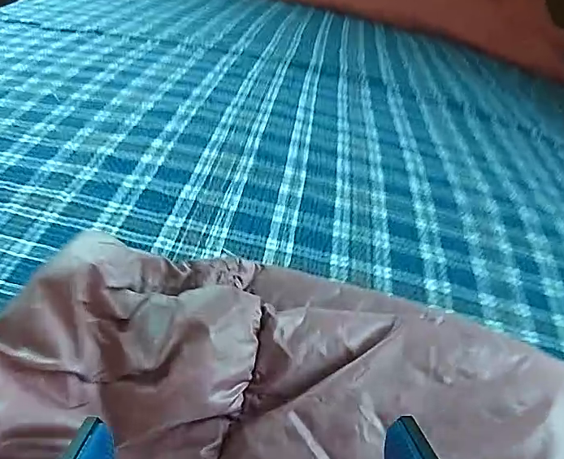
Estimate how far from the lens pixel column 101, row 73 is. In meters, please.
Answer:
~0.44 meters.
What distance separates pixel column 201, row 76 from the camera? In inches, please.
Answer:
~18 inches.
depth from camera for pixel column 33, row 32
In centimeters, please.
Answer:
~52 centimeters.
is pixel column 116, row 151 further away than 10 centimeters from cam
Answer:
Yes.
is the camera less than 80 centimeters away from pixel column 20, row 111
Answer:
Yes.
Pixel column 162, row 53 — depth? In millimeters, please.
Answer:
~514 millimeters.
